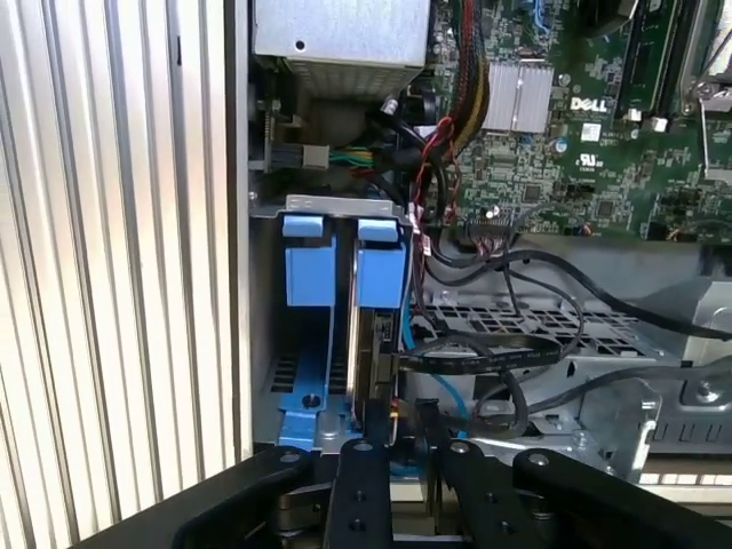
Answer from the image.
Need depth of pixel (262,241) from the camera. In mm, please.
203 mm

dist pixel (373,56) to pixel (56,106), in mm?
262 mm

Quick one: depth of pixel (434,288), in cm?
35.8 cm

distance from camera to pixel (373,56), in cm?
16.5 cm

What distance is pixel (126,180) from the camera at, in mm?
327 mm

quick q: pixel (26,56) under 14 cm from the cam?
no

